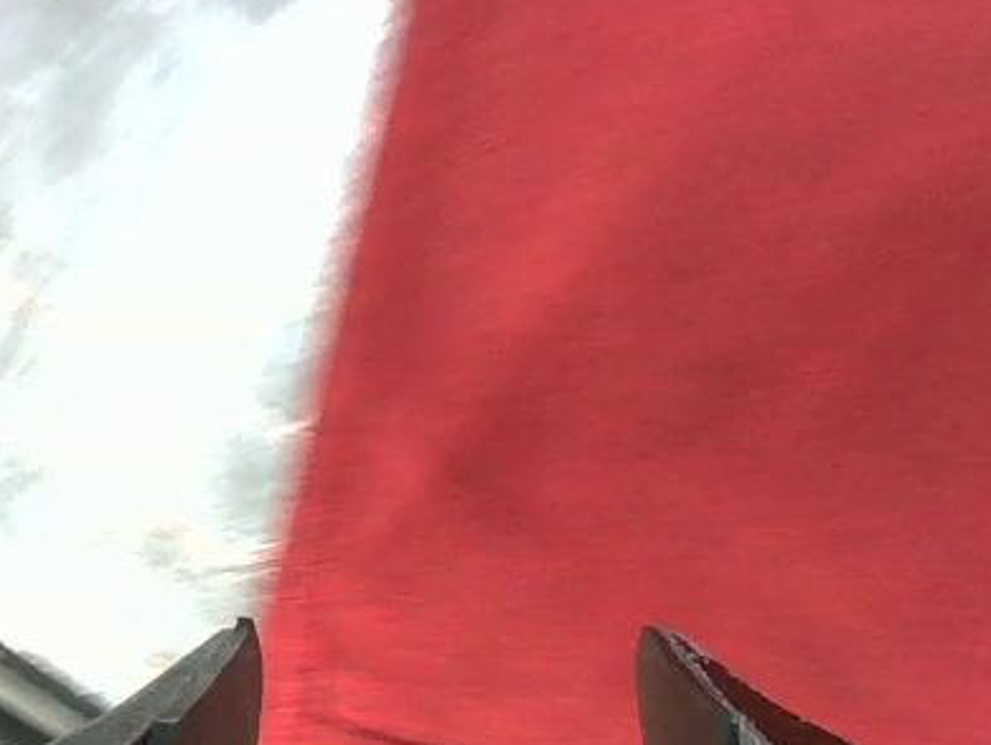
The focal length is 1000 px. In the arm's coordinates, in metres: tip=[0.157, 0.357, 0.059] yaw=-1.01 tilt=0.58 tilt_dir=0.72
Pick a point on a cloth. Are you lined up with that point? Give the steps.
Cloth: at (811, 288)
Where the gripper would land: (473, 555)
Error right in the image ≈ 0.058 m
Error up in the image ≈ 0.051 m
Image right, in the arm's axes = (cos(yaw), sin(yaw)) = (cos(-1.01), sin(-1.01)) = (0.532, -0.847)
Image up, in the arm's axes = (-sin(yaw), cos(yaw)) = (0.847, 0.532)
Move = error right * image right + error up * image up = 0.058 * (0.532, -0.847) + 0.051 * (0.847, 0.532) = (0.074, -0.022) m
New position = tip + move = (0.157, 0.357) + (0.074, -0.022) = (0.231, 0.335) m
Distance to move = sqrt(0.074^2 + (-0.022)^2) = 0.077 m
Lined up (within 0.02 m)? 0.077 >= 0.02, so no
